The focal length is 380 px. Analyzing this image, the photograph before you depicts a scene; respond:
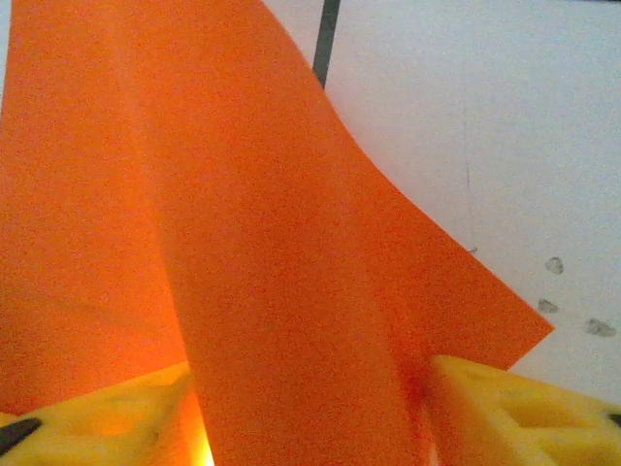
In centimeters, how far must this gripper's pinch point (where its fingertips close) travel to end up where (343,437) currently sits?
1.4

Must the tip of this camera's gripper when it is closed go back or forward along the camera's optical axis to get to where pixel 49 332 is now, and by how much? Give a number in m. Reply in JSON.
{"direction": "forward", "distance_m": 0.022}

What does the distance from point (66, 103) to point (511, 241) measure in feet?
0.407

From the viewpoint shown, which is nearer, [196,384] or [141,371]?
[196,384]

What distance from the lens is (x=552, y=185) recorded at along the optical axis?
0.086 metres

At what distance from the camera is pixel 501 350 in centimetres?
9.0

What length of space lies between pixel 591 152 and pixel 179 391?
0.101 metres

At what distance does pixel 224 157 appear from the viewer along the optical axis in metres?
0.095

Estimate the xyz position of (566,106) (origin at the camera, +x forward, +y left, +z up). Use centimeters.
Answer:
(8.3, -5.6, 2.9)

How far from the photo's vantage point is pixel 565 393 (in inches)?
2.74

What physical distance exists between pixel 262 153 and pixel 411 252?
0.043 m

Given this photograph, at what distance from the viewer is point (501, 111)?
8.6 cm

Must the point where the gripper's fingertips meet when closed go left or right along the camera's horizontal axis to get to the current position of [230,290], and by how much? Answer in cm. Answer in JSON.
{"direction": "left", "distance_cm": 2.1}

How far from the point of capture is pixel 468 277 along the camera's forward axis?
90 mm

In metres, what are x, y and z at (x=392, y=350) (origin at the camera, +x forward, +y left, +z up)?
(0.090, -0.019, -0.027)

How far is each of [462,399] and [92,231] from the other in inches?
4.04

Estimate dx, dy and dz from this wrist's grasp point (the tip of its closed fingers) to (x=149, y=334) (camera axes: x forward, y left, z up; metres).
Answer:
(0.014, 0.047, 0.007)

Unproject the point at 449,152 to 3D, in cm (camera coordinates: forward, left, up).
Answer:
(8.9, -3.3, 2.0)

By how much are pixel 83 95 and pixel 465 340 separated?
0.394ft

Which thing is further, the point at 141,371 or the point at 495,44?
the point at 141,371

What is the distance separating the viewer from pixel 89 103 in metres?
0.106

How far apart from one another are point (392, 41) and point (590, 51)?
42 millimetres

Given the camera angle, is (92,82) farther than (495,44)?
Yes

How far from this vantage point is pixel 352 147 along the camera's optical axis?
0.093 metres

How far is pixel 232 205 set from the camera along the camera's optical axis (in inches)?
3.64
